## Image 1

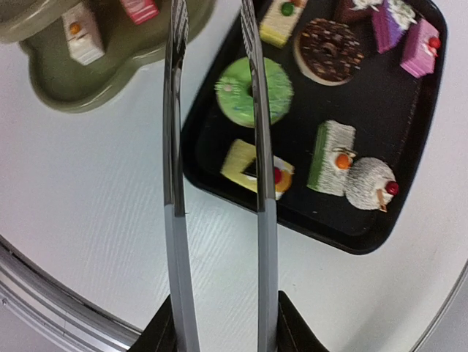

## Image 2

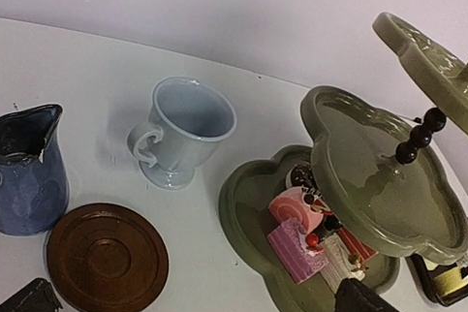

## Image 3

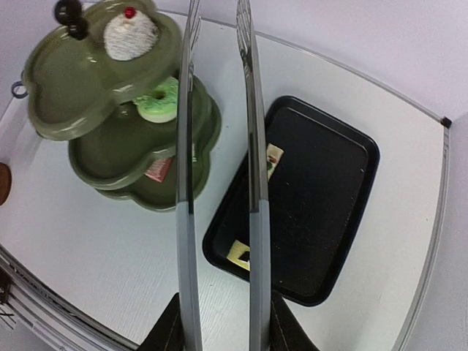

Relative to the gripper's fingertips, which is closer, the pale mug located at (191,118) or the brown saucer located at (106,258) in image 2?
The brown saucer.
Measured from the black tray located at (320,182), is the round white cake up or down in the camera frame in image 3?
Up.
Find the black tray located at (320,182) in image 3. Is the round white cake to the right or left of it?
Left.
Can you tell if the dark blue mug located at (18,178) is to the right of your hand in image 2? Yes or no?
No.
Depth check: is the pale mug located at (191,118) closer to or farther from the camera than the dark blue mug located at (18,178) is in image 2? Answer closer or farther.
Farther.
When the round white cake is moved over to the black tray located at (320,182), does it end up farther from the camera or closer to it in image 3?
Farther.
